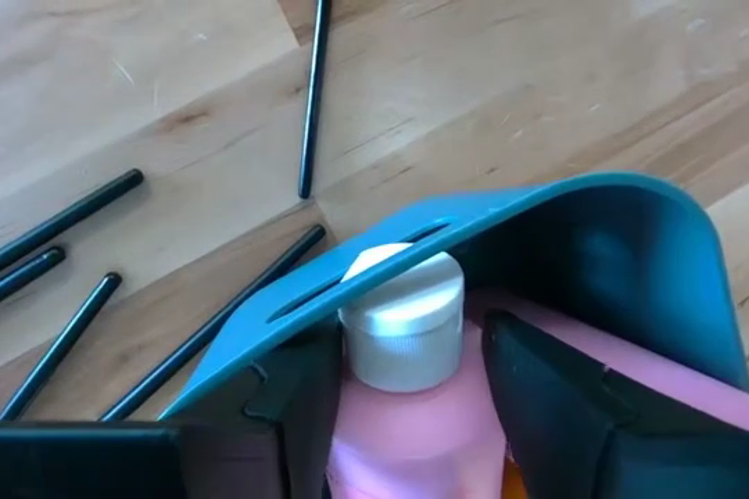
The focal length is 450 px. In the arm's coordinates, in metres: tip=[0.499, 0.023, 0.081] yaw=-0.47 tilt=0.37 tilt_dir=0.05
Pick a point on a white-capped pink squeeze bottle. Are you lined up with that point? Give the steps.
White-capped pink squeeze bottle: pixel (401, 417)
Where the gripper would land: (410, 331)
Offset right in the image ≈ -0.008 m
Offset up in the image ≈ -0.013 m
Image right, in the arm's axes = (cos(yaw), sin(yaw)) = (cos(-0.47), sin(-0.47)) = (0.892, -0.453)
Image up, in the arm's axes = (-sin(yaw), cos(yaw)) = (0.453, 0.892)
Move = offset right × image right + offset up × image up = -0.008 × (0.892, -0.453) + (-0.013) × (0.453, 0.892) = (-0.013, -0.008) m
Target = tip + move = (0.499, 0.023) + (-0.013, -0.008) = (0.486, 0.015) m
Length of the move = √((-0.013)² + (-0.008)²) = 0.015 m
Lined up (within 0.02 m)? 0.015 < 0.02, so yes
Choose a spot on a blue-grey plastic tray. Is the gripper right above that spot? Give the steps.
Blue-grey plastic tray: pixel (616, 236)
Where the gripper would land: (410, 331)
Offset right in the image ≈ 0.059 m
Offset up in the image ≈ 0.021 m
Image right, in the arm's axes = (cos(yaw), sin(yaw)) = (cos(-0.47), sin(-0.47)) = (0.892, -0.453)
Image up, in the arm's axes = (-sin(yaw), cos(yaw)) = (0.453, 0.892)
Move = offset right × image right + offset up × image up = 0.059 × (0.892, -0.453) + 0.021 × (0.453, 0.892) = (0.062, -0.008) m
Target = tip + move = (0.499, 0.023) + (0.062, -0.008) = (0.561, 0.015) m
Length of the move = √(0.062² + (-0.008)²) = 0.063 m
Lined up (within 0.02 m)? 0.063 ≥ 0.02, so no
